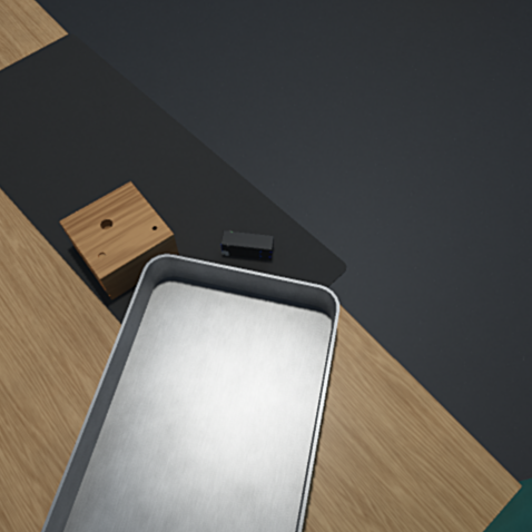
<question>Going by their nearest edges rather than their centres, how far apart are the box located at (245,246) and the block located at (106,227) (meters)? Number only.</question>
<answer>0.057</answer>
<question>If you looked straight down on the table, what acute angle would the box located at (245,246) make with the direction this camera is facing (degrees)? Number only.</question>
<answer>84</answer>
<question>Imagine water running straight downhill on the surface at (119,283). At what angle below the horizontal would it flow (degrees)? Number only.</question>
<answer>90</answer>
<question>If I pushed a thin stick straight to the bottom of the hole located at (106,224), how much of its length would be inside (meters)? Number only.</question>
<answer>0.014</answer>
